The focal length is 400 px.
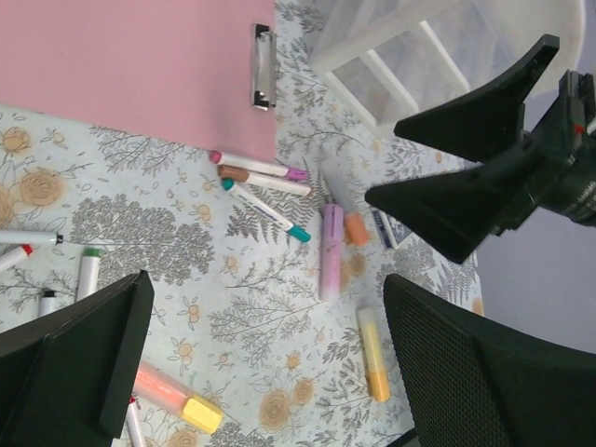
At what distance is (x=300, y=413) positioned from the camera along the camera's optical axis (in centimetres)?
44.1

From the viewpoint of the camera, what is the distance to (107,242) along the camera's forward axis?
324 mm

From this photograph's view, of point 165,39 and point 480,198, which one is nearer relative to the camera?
point 480,198

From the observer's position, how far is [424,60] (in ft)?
1.489

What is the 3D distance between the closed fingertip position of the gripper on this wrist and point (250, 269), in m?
0.272

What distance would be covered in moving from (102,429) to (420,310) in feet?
0.301

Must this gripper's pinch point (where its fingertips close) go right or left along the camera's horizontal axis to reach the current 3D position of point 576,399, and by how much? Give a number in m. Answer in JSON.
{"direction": "right", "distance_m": 0.051}

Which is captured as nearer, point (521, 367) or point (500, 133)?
point (521, 367)

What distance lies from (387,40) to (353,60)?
0.055 meters

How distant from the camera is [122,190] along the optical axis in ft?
1.103

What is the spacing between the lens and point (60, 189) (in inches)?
11.94

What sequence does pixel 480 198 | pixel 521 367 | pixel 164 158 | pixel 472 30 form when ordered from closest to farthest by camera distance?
pixel 521 367, pixel 480 198, pixel 164 158, pixel 472 30

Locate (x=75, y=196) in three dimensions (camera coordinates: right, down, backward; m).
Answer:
(-0.180, -0.021, -0.310)

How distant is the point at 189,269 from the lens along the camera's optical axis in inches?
14.61

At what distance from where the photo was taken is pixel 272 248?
0.438m

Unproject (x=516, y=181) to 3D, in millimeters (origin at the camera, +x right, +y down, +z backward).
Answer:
(118, -23, -225)

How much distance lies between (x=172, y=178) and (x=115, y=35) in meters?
0.135

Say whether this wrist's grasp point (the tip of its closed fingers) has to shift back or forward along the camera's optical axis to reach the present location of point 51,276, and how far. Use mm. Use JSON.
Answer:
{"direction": "forward", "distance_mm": 144}

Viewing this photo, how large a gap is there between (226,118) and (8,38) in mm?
196

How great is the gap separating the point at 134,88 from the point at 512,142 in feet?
1.033

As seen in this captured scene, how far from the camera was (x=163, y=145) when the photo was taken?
0.366 metres

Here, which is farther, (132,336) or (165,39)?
(165,39)

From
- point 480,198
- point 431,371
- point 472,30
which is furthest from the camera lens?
point 472,30

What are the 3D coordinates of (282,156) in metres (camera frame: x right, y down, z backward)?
(-0.019, -0.077, -0.464)

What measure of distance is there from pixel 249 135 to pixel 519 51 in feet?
0.934

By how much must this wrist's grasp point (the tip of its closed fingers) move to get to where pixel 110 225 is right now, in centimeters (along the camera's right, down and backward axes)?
(-14.6, -1.8, -17.8)

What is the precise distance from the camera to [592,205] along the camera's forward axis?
25.0 cm
